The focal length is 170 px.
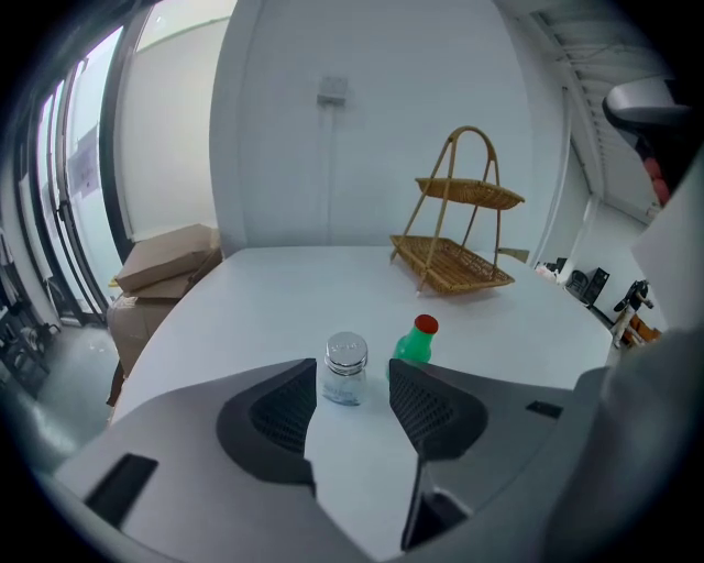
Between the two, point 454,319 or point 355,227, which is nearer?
point 454,319

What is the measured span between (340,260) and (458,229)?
63.4 centimetres

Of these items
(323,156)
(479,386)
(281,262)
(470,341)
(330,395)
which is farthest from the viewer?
(323,156)

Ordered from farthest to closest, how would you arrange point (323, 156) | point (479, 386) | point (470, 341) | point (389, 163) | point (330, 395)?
1. point (389, 163)
2. point (323, 156)
3. point (470, 341)
4. point (330, 395)
5. point (479, 386)

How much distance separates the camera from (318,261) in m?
0.43

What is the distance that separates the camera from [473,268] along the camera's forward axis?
0.39 m

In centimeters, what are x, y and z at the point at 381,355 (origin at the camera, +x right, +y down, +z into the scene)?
(3.4, 10.0, 20.3)

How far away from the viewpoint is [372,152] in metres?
0.47

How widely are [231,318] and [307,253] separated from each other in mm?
280

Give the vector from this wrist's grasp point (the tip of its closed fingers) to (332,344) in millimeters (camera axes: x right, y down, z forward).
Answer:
(-24, -5, 7)

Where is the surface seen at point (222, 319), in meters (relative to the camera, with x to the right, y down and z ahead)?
(-0.216, 0.067, 0.227)

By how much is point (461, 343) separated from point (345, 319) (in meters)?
0.18

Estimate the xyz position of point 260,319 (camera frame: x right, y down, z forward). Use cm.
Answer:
(-15.0, 6.5, 23.9)

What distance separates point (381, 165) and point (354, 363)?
603 millimetres

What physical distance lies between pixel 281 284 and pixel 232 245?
0.34 m

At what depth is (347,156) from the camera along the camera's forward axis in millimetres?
464

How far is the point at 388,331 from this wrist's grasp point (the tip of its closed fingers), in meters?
0.14

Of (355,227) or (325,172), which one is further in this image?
(355,227)

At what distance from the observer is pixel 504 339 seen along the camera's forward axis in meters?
0.22

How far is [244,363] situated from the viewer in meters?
0.17

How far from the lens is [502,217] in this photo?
2.468 ft

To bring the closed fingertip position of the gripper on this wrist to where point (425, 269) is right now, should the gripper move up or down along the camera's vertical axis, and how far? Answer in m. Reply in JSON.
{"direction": "up", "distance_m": 0.070}

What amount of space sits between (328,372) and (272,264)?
353 millimetres

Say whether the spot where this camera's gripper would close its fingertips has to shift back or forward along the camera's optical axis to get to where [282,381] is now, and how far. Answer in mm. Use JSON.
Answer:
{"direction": "back", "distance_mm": 46}

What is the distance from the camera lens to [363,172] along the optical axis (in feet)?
1.64

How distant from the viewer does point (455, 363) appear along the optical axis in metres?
0.19

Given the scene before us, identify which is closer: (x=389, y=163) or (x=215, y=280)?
(x=215, y=280)
